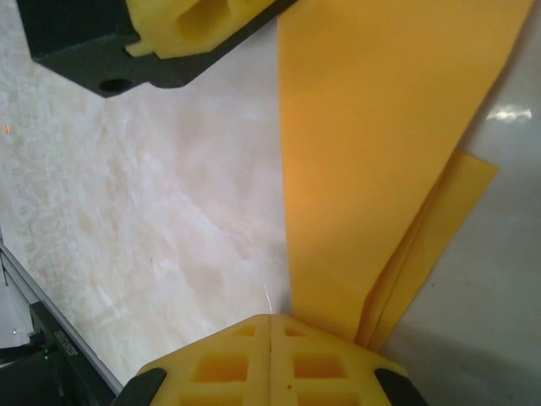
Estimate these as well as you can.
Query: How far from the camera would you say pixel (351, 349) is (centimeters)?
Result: approximately 7.0 cm
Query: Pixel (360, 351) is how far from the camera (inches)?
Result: approximately 2.7 in
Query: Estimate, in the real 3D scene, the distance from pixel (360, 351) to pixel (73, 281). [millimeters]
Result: approximately 227 mm
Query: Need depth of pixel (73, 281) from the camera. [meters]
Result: approximately 0.231 m
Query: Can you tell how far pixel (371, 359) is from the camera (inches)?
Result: approximately 2.6 in
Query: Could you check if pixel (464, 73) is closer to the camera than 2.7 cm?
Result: nope
